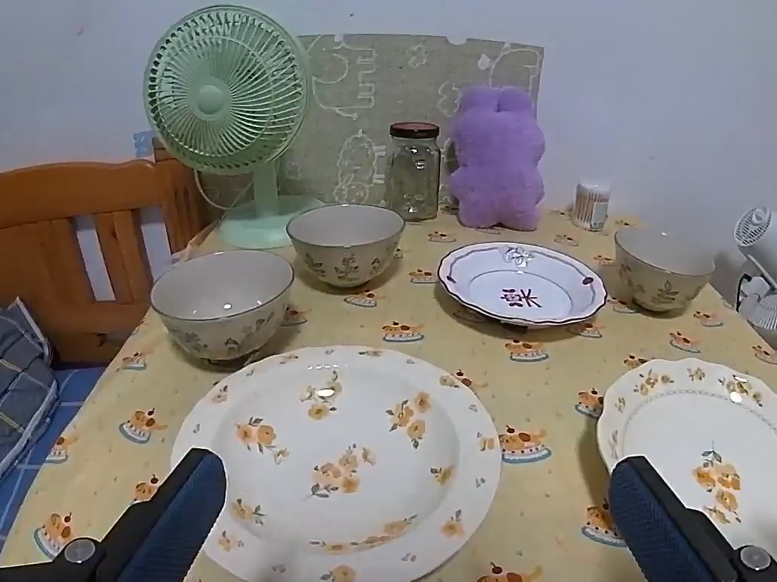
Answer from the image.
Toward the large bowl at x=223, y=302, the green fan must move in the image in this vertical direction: down.
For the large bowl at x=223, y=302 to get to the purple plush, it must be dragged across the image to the right.
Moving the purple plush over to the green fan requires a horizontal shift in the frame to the left.
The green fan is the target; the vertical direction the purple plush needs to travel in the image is up.
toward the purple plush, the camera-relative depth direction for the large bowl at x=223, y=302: farther
